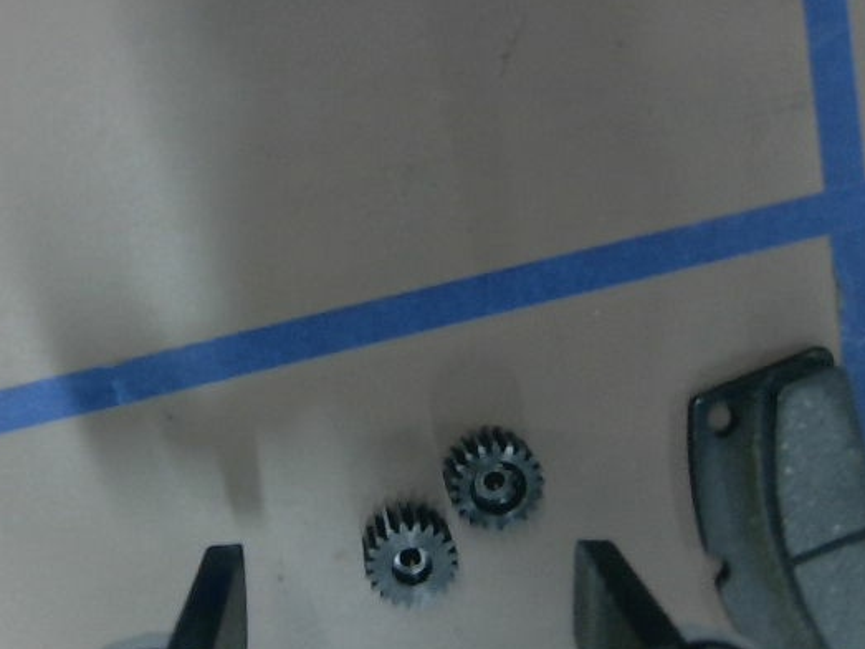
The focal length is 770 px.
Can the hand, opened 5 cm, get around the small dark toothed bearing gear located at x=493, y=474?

Yep

